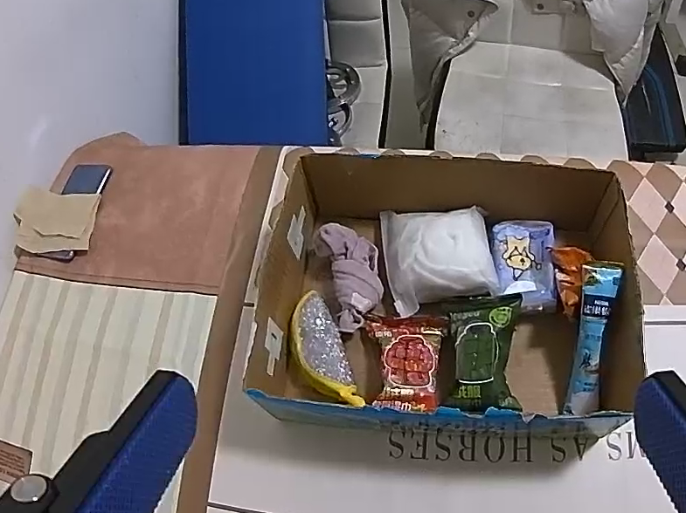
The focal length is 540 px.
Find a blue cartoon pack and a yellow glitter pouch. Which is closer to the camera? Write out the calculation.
Blue cartoon pack: at (523, 259), depth ≈ 58.6 cm
Yellow glitter pouch: at (320, 346), depth ≈ 51.9 cm
Comparison: 51.9 < 58.6
Closer to the camera: yellow glitter pouch
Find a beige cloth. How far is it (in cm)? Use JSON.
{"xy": [56, 220], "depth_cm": 64.0}
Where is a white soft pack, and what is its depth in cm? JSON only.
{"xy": [440, 255], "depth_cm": 55.5}
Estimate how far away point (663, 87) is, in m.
1.676
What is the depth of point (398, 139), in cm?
148.4
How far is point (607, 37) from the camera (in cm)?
117.3
